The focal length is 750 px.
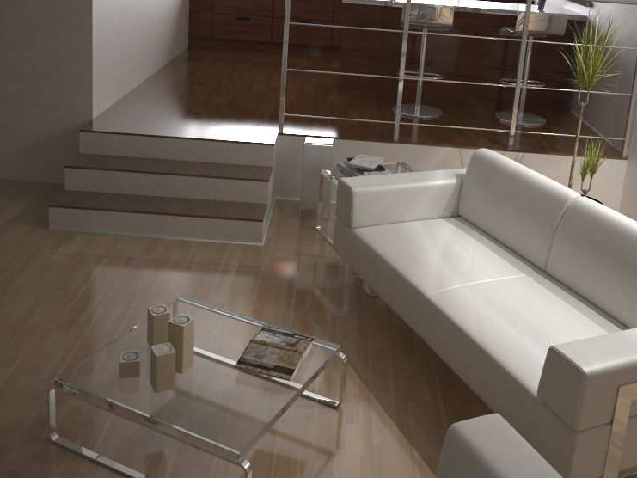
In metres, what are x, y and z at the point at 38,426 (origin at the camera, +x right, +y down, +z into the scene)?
(-0.98, 0.64, 2.84)

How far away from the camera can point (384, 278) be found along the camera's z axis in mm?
3376

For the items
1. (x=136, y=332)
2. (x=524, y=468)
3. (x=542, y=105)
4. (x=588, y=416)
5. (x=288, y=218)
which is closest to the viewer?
(x=524, y=468)

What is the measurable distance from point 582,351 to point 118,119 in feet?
11.4

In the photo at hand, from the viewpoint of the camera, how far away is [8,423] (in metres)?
2.85

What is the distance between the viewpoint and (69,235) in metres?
4.32

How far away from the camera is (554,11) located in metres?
5.84

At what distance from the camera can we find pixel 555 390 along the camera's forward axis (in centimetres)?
240

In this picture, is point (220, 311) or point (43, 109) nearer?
point (220, 311)

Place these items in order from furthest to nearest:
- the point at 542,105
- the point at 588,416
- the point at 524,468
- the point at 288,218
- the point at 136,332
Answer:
the point at 542,105
the point at 288,218
the point at 136,332
the point at 588,416
the point at 524,468

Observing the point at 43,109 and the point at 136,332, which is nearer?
the point at 136,332

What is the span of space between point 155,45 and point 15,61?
168 cm

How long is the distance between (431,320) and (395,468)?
58 centimetres

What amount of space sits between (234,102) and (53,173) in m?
1.35

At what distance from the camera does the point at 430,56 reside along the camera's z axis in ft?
19.3

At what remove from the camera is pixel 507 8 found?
584 centimetres

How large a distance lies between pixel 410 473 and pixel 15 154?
11.5ft

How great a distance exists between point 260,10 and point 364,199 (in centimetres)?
440

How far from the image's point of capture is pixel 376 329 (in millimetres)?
3580

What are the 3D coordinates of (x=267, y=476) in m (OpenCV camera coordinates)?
(-0.16, 0.77, 2.68)

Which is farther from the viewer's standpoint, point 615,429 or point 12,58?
point 12,58

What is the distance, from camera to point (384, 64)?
5923mm

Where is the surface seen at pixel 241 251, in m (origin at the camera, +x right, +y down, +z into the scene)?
(-0.43, 0.06, 4.26)
